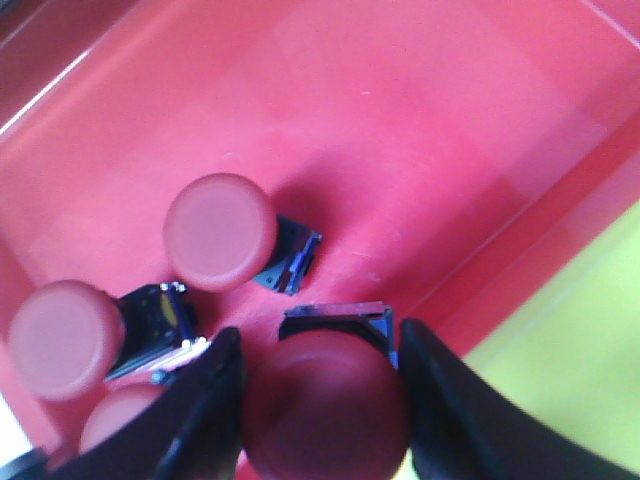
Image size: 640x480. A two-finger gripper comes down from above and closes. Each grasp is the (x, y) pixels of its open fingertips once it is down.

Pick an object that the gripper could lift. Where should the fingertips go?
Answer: [[208, 317], [279, 169]]

